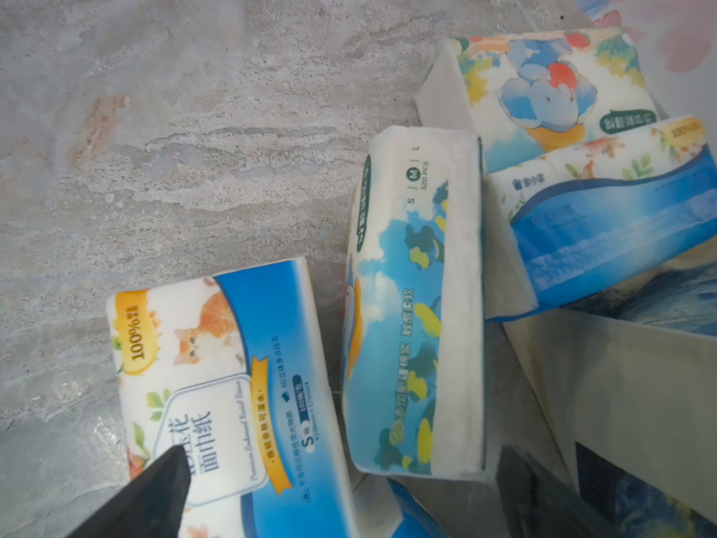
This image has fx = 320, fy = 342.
If the blue-and-white tissue pack at (413,321) moves right, does it get farther from the gripper? Yes or no?
Yes
To end up at the blue-and-white tissue pack at (413,321), should the white-ended tissue pack at (218,354) be nudged left or right?
Right
What's the vertical direction in the image for the gripper to retreat from the blue-and-white tissue pack at (413,321)?
Down
